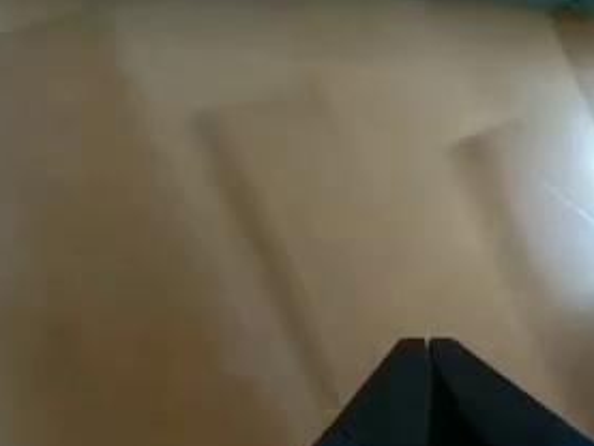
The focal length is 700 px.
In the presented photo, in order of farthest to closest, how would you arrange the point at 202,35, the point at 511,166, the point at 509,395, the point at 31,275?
the point at 511,166 → the point at 202,35 → the point at 31,275 → the point at 509,395

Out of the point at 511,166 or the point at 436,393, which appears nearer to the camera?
the point at 436,393

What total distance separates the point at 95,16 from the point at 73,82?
13mm

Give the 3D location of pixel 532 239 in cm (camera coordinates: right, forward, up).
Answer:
(5.3, 15.2, -0.4)

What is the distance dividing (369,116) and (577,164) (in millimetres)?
56

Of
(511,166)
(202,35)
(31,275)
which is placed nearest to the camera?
(31,275)

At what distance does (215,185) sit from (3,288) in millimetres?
38

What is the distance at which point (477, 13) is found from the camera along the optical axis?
16.0 cm

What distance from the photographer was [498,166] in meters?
0.15

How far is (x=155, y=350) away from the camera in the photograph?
0.12 m

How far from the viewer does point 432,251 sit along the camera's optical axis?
0.14 m

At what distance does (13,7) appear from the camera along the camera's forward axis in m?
0.12

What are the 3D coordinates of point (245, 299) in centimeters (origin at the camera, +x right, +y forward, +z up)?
(-0.9, 12.4, -1.4)

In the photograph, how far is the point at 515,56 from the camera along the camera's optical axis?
0.531ft

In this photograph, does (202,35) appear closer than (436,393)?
No

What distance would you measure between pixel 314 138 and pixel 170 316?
0.04 m

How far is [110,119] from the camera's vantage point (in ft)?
0.40

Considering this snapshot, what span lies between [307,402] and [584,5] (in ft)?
0.38

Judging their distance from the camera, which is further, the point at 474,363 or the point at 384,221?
the point at 384,221

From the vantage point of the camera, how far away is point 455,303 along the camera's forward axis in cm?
14.1

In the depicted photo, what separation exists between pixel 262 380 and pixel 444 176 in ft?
0.19

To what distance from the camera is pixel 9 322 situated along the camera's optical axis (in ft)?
0.36

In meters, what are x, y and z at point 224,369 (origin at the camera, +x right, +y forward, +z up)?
(-0.012, 0.120, -0.025)
